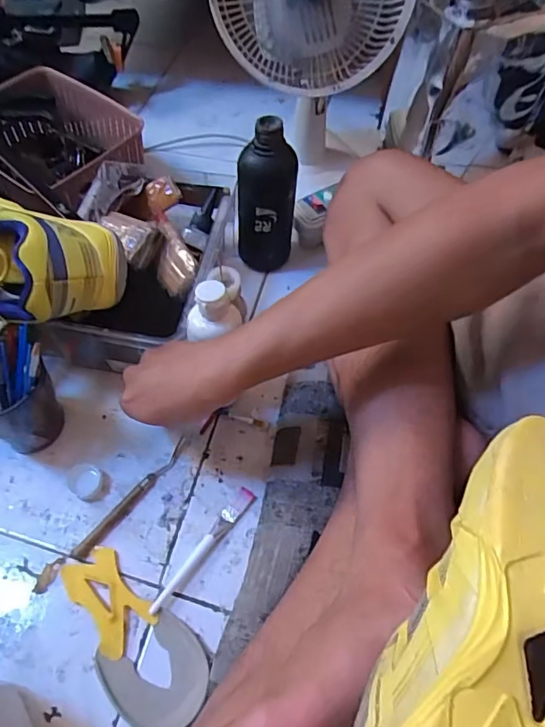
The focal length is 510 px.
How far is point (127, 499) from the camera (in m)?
0.503
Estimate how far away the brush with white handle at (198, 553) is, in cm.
47.7
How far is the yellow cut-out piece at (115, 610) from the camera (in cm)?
45.9
